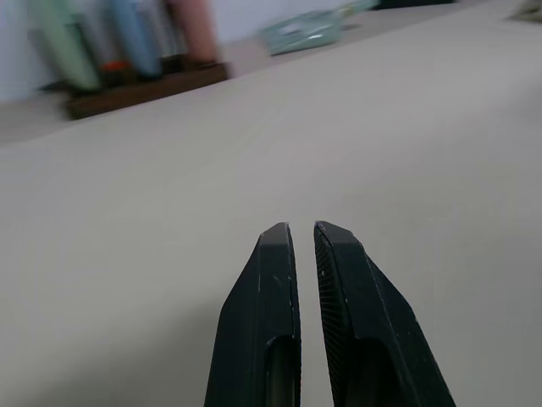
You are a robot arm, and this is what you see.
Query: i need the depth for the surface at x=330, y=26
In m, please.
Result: 0.513 meters
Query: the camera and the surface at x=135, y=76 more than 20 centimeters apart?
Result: yes
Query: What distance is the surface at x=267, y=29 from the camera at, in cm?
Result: 57.6 centimeters
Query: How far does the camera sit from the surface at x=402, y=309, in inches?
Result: 2.5 inches
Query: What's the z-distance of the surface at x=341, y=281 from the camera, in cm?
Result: 6.8 centimeters
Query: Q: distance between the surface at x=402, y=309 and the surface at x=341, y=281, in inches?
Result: 0.5 inches
